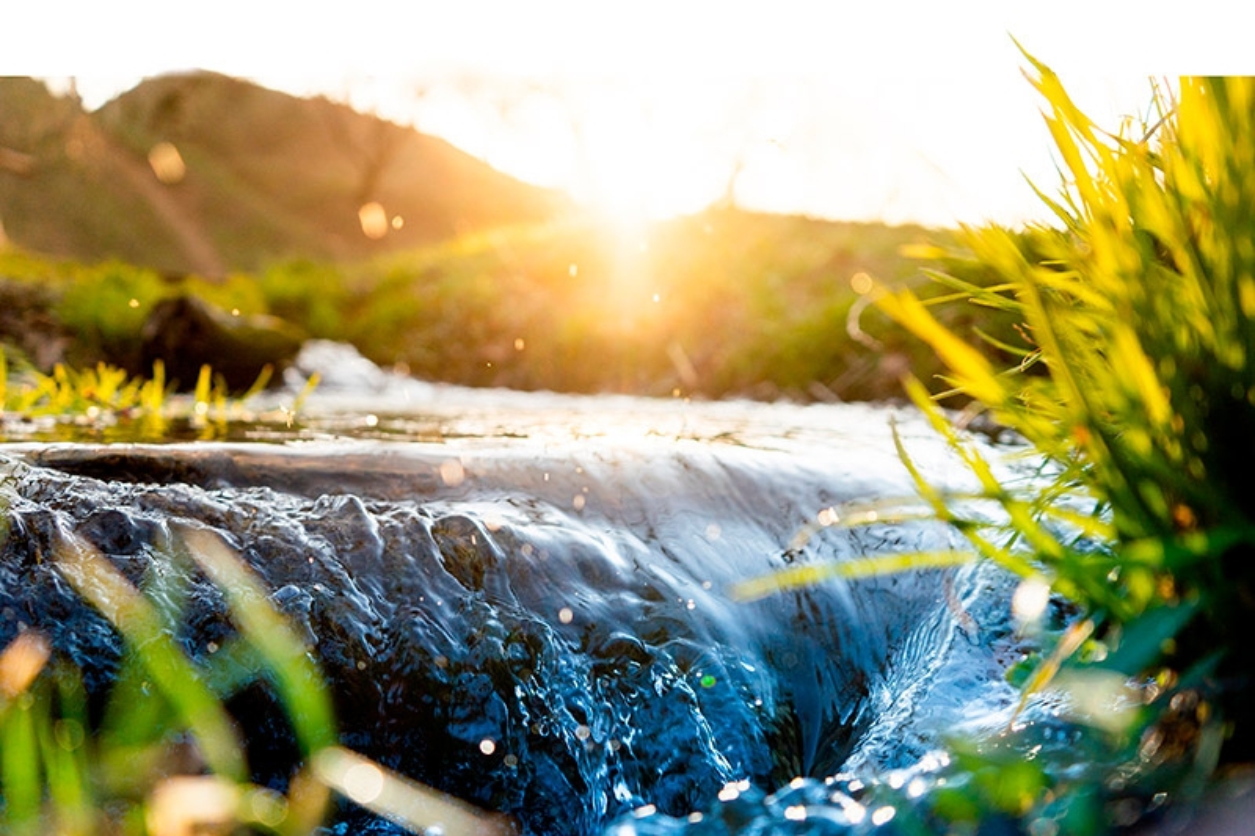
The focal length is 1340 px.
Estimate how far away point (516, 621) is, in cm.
123.6
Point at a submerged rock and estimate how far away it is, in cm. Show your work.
Location: (215, 342)
Endpoints: (141, 336), (298, 350)
Size in pixels = √((298 - 141)² + (350 - 336)²) = 158 px
Physical size ≈ 32.0 cm
Distance = focal length × physical size / size in pixels = 1340 × 32.0 / 158 = 271.4 cm
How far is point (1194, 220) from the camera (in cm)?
107.4
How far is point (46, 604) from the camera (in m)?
1.177
